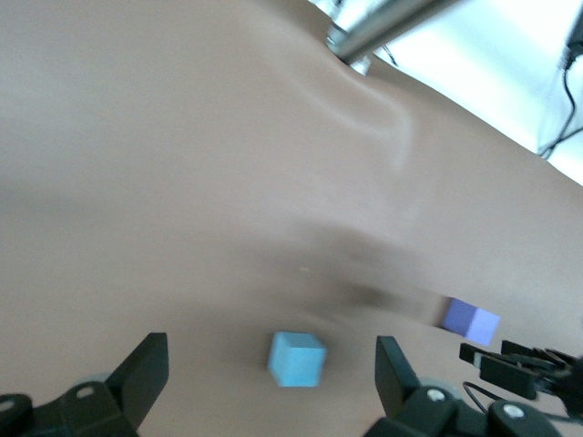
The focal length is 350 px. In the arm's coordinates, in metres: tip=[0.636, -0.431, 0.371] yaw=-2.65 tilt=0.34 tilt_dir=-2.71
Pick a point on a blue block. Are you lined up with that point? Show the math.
Blue block: pixel (298, 354)
Where the gripper would land: (202, 241)
Gap right in the image ≈ 0.125 m
Gap up in the image ≈ -0.170 m
Image right, in the arm's axes = (cos(yaw), sin(yaw)) = (cos(-2.65), sin(-2.65)) = (-0.882, -0.472)
Image up, in the arm's axes = (-sin(yaw), cos(yaw)) = (0.472, -0.882)
Move = gap right * image right + gap up * image up = 0.125 * (-0.882, -0.472) + (-0.170) * (0.472, -0.882) = (-0.190, 0.091) m
Goal = tip + move = (0.636, -0.431) + (-0.190, 0.091) = (0.446, -0.340) m
Length of the move = sqrt((-0.190)^2 + 0.091^2) = 0.211 m
Lined up (within 0.02 m)? 0.211 >= 0.02, so no
